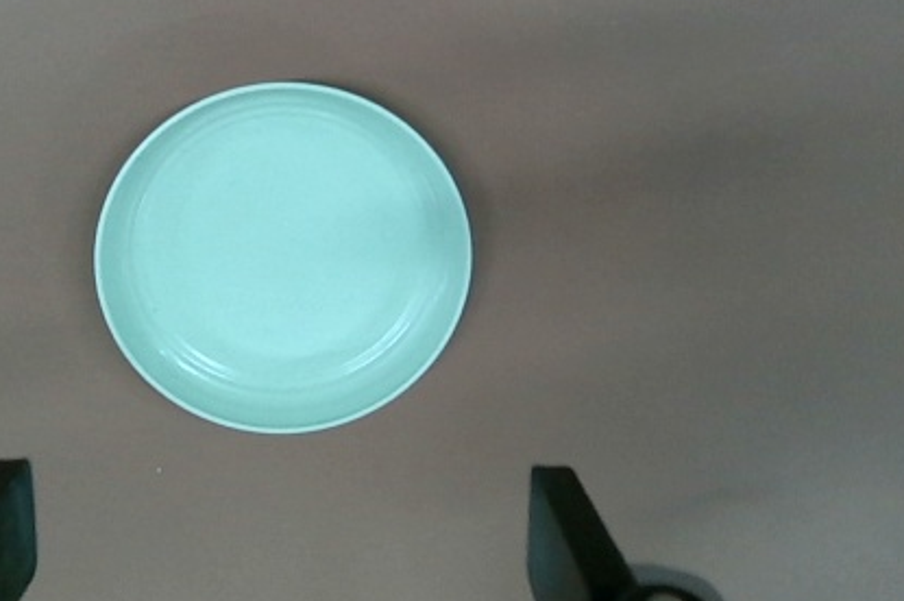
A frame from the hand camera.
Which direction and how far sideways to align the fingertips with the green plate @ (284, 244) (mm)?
20 mm to the left.
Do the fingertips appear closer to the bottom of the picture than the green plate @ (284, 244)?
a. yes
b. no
a
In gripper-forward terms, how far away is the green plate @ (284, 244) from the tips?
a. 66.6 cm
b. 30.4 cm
b
